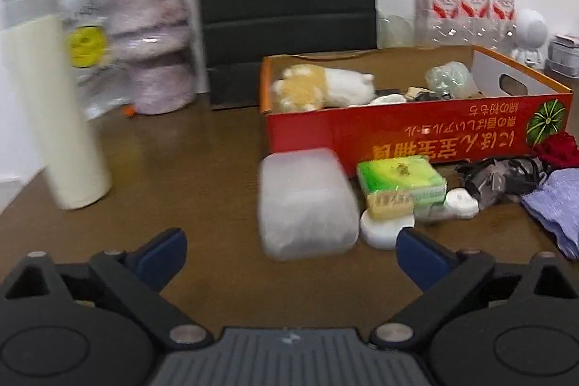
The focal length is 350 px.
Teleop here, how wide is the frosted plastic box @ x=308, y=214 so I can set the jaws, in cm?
6.4 cm.

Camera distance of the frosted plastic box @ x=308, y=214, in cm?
22.5 cm.

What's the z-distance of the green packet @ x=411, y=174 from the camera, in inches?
11.0 in.

